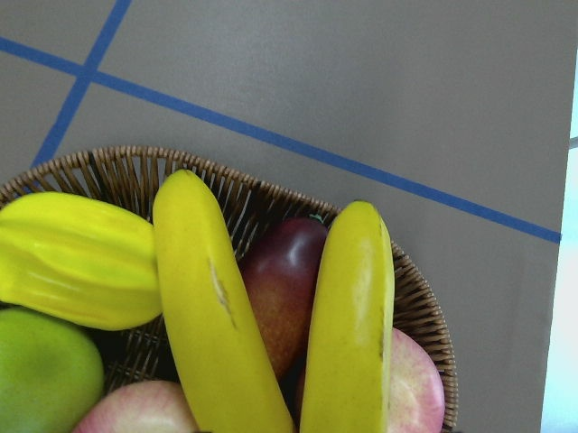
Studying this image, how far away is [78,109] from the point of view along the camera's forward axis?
296 millimetres

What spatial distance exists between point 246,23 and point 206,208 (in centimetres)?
19.5

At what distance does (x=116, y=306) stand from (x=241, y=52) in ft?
0.71

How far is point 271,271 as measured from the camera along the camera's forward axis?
0.23m

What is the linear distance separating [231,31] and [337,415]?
0.949ft

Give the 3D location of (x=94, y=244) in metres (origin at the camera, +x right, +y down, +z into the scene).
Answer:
(-0.098, 0.015, 0.209)

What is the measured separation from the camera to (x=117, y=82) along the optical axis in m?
0.31

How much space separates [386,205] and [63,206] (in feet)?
0.74

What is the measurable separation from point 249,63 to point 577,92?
31.6cm

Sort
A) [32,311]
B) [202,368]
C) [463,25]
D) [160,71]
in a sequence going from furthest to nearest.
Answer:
1. [463,25]
2. [160,71]
3. [32,311]
4. [202,368]

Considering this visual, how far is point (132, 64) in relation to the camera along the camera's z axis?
1.020ft

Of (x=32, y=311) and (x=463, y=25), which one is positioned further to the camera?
(x=463, y=25)

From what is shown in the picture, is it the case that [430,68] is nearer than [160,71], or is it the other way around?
[160,71]

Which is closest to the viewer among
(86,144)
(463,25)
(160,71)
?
(86,144)

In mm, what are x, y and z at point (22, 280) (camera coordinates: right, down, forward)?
(-129, 31, 201)

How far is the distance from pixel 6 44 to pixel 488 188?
38.7 cm

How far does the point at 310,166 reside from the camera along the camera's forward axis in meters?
0.32

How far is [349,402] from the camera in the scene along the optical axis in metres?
0.18

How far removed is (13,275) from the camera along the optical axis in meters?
0.20

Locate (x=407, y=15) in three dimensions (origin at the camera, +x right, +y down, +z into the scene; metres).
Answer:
(0.107, -0.180, 0.375)

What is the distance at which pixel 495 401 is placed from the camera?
1.029ft

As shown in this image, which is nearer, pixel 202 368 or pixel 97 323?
pixel 202 368

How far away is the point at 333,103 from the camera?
33.9 cm
